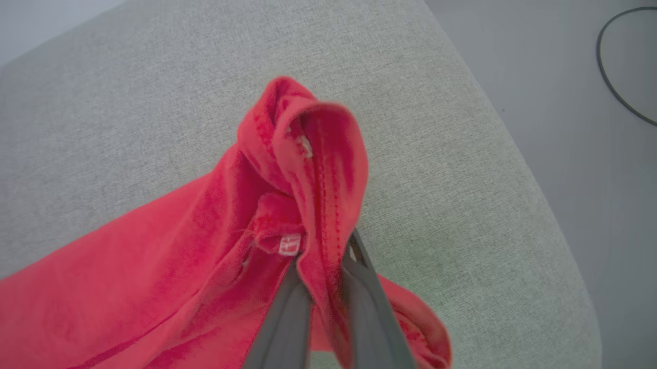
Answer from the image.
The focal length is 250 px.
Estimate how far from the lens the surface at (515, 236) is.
156 millimetres
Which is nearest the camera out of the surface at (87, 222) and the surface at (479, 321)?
The surface at (479, 321)
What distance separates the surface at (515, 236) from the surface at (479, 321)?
58 millimetres
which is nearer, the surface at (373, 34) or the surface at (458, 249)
The surface at (458, 249)
